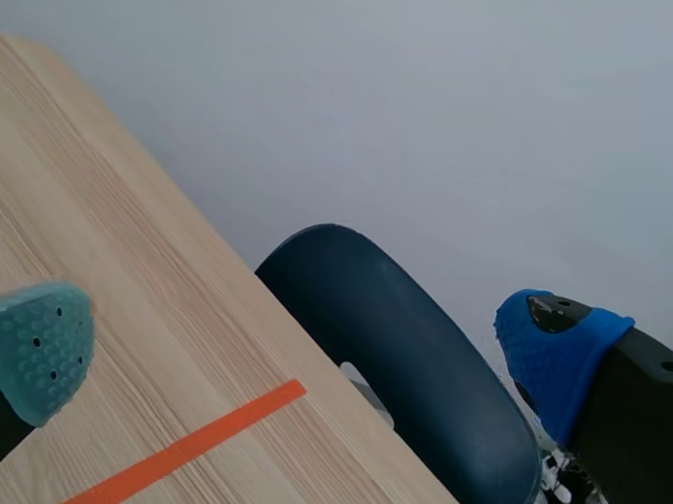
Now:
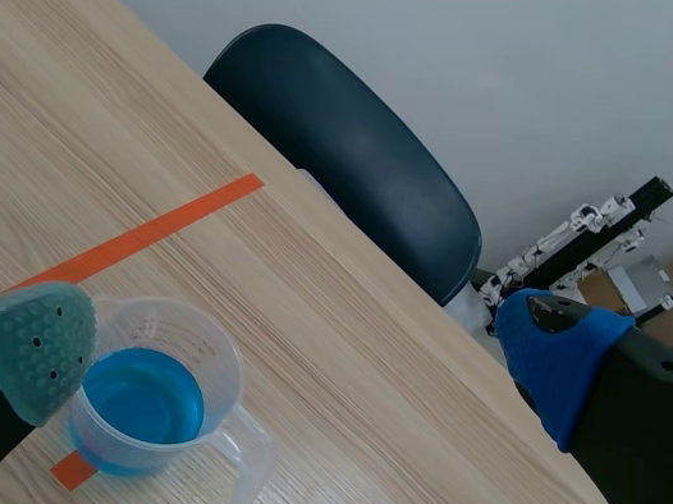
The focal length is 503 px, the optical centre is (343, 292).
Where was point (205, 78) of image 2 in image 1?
[257, 273]
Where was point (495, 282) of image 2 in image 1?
[551, 463]
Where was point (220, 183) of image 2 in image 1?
[260, 392]
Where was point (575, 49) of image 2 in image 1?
[628, 237]
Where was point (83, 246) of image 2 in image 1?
[101, 474]
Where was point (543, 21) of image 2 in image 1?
[594, 211]
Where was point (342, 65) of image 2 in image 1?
[395, 266]
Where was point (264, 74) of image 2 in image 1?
[317, 271]
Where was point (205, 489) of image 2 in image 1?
out of view
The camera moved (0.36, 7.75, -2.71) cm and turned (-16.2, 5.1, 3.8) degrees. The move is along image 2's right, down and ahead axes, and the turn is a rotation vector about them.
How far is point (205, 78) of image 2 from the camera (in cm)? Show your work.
Match in image 1: (257, 273)
Lens distortion: small
With the camera's turn undone = (257, 273) rotated by (16.2, -5.1, -3.8) degrees = (198, 131)
Disparity in y = 131 - 78 = 53 px
Pixels from centre = 131 - 292 = -161 px
Depth = (focal length * move down - pixels from centre * move ahead) / disparity = (503 * 7.75 - (-161) * (-2.71)) / 53 = (3898.25 - 436.31) / 53 = 3461.94 / 53 = 65.3 cm
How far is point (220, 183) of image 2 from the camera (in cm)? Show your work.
Match in image 1: (260, 392)
Lens distortion: small
With the camera's turn undone = (260, 392) rotated by (16.2, -5.1, -3.8) degrees = (217, 256)
Disparity in y = 256 - 183 = 73 px
Pixels from centre = 256 - 292 = -36 px
Depth = (focal length * move down - pixels from centre * move ahead) / disparity = (503 * 7.75 - (-36) * (-2.71)) / 73 = (3898.25 - 97.56) / 73 = 3800.69 / 73 = 52.1 cm
